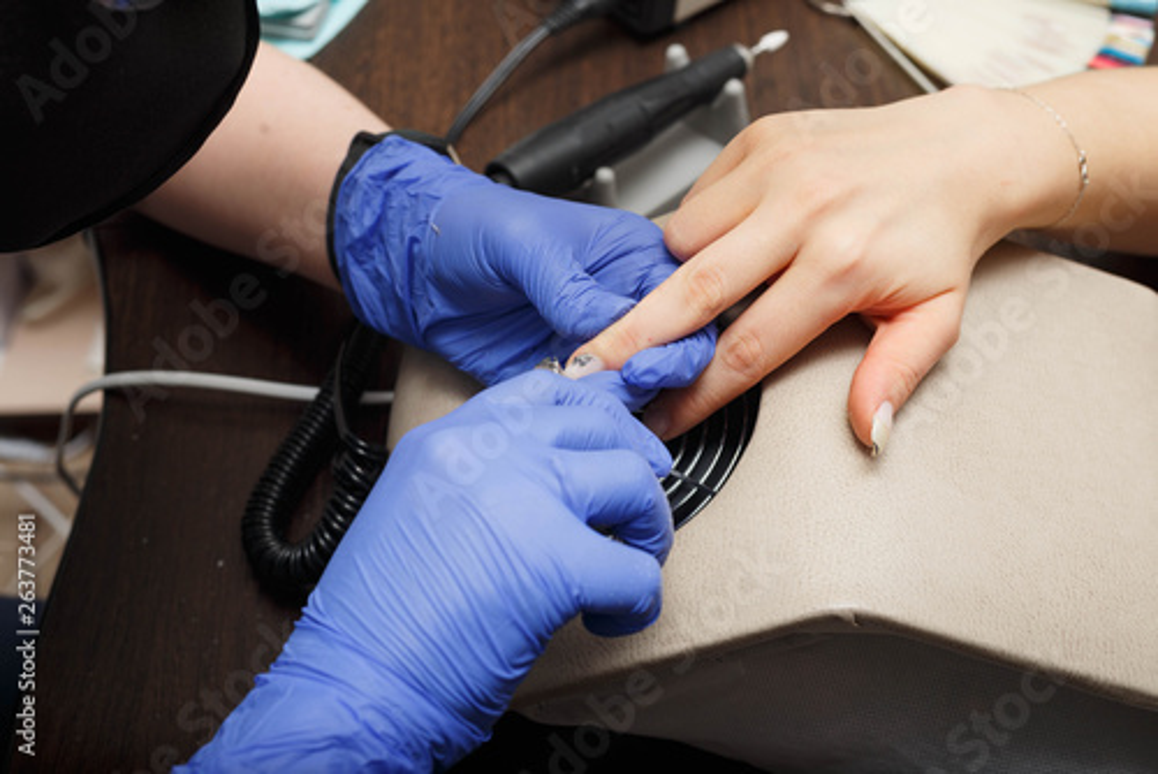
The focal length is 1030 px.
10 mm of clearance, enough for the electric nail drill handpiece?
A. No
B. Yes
A

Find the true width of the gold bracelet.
2 mm

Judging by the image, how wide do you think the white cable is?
7 mm

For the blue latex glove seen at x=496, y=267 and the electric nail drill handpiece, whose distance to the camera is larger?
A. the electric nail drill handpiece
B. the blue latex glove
A

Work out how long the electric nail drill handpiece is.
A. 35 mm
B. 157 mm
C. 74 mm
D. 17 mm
B

